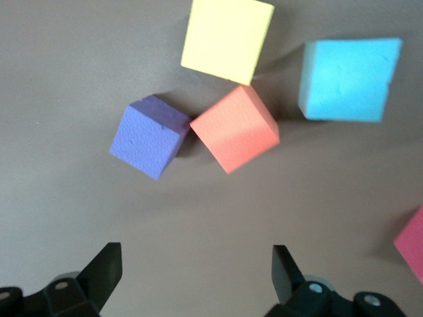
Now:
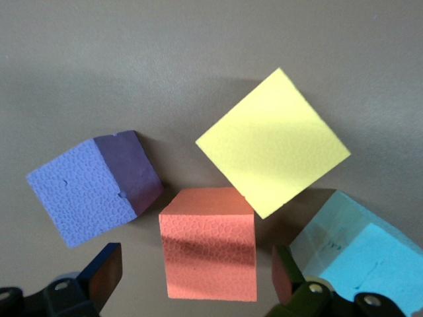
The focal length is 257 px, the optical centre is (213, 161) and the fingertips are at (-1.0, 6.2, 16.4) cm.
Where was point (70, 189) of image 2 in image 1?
[135, 143]
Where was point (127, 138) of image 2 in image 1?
[150, 99]
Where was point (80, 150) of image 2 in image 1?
[126, 115]
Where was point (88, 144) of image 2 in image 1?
[128, 109]
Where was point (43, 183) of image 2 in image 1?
[120, 149]
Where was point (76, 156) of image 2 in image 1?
[126, 121]
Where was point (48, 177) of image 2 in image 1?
[120, 144]
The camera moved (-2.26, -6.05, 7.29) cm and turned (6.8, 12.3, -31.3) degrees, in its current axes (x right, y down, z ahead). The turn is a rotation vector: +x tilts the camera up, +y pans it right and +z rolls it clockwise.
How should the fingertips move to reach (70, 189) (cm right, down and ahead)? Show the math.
In image 1: (135, 143)
Lens distortion: small
Without the rotation = (135, 143) rotated by (-6.8, -12.3, 31.3) degrees = (88, 116)
Parallax in y = 116 - 189 = -73 px
Pixels from centre = 116 - 161 = -45 px
Depth = (focal length * move down - pixels from centre * move ahead) / parallax = (257 * (-6.05) - (-45) * 7.29) / (-73) = (-1554.85 - (-328.05)) / (-73) = -1226.8 / (-73) = 16.8 cm
Right of the camera = (x - centre x) * depth / focal length = (70 - 213) * 16.8 / 257 = -9.3 cm
Down from the camera = (y - centre y) * depth / focal length = (189 - 161) * 16.8 / 257 = 1.8 cm
From the fingertips = (right, down, depth) - fingertips = (-9.3, 1.8, 16.8) - (-1.0, 6.2, 16.4) = (-8.3, -4.4, 0.4) cm
Between the fingers? no
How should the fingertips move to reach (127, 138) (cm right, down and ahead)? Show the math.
In image 1: (150, 99)
Lens distortion: small
Without the rotation = (150, 99) rotated by (-6.8, -12.3, 31.3) degrees = (129, 87)
Parallax in y = 87 - 138 = -51 px
Pixels from centre = 87 - 161 = -74 px
Depth = (focal length * move down - pixels from centre * move ahead) / parallax = (257 * (-6.05) - (-74) * 7.29) / (-51) = (-1554.85 - (-539.46)) / (-51) = -1015.39 / (-51) = 19.9 cm
Right of the camera = (x - centre x) * depth / focal length = (127 - 213) * 19.9 / 257 = -6.7 cm
Down from the camera = (y - centre y) * depth / focal length = (138 - 161) * 19.9 / 257 = -1.8 cm
From the fingertips = (right, down, depth) - fingertips = (-6.7, -1.8, 19.9) - (-1.0, 6.2, 16.4) = (-5.7, -8.0, 3.5) cm
Between the fingers? no
